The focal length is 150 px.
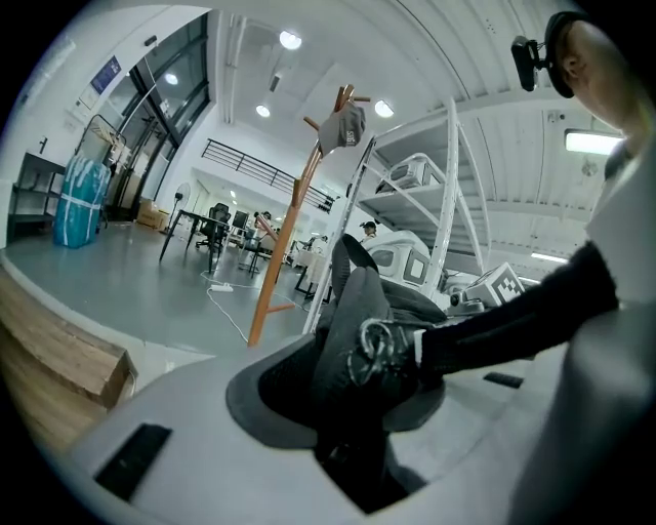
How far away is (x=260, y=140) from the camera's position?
191.41 inches

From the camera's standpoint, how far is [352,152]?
5237mm

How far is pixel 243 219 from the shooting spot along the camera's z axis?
3.935m

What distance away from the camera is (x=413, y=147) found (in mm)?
765

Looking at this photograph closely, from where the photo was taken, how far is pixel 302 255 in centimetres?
253.2

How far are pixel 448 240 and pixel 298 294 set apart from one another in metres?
2.304

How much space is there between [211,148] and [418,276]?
277.39 inches

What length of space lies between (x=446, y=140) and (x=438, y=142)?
4.9cm

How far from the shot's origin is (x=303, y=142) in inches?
206.61

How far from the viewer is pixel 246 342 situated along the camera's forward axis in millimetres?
896

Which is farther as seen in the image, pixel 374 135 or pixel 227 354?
pixel 374 135

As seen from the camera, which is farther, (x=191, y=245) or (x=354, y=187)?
(x=191, y=245)

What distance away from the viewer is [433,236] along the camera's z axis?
3.424 feet

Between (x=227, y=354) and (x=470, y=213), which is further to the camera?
(x=470, y=213)

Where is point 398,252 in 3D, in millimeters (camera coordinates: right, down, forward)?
(288, -30, 625)

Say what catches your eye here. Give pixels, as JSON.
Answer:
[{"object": "dull metal ring", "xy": [374, 347]}]

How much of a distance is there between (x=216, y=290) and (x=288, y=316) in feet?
2.738

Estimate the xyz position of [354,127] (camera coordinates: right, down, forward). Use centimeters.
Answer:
(7.4, -41.4, 39.4)
